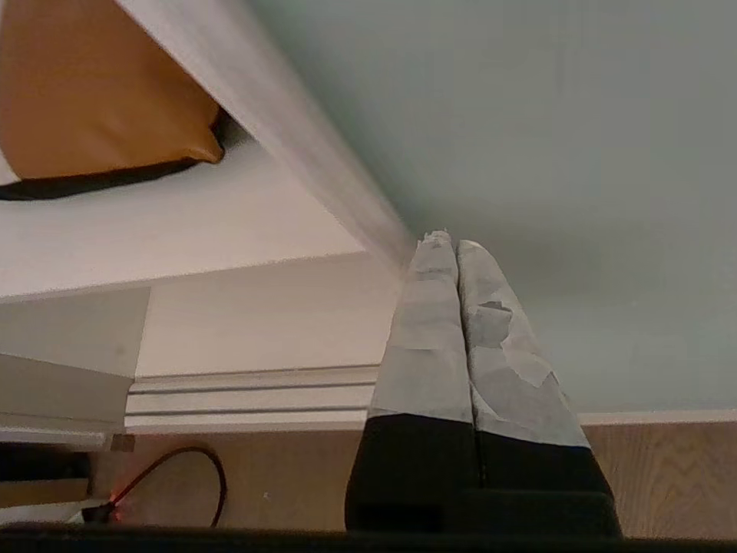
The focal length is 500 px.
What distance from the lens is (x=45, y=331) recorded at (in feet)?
2.80

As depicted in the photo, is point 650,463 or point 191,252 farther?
point 650,463

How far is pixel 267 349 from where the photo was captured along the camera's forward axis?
940mm

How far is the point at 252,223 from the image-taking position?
1.466ft

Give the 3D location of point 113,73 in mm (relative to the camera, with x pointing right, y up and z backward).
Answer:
(-198, 158, -401)

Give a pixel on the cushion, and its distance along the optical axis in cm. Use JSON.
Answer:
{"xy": [67, 99], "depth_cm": 41.6}

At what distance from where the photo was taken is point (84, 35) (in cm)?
41.7

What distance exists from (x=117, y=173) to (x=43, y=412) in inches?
23.87

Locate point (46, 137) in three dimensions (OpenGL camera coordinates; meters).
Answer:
(-0.264, 0.115, -0.428)

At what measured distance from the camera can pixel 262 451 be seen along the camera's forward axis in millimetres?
956

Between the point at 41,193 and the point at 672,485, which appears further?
the point at 672,485

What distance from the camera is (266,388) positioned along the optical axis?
0.92 metres

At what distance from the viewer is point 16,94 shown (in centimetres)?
43.3

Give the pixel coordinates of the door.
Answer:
(642, 191)

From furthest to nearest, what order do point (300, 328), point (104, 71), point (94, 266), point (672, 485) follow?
1. point (300, 328)
2. point (672, 485)
3. point (94, 266)
4. point (104, 71)

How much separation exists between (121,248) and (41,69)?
0.527 feet

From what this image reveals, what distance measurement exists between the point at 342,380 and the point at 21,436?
55.4cm

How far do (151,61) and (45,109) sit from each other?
10.5 cm

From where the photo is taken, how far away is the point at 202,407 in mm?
953
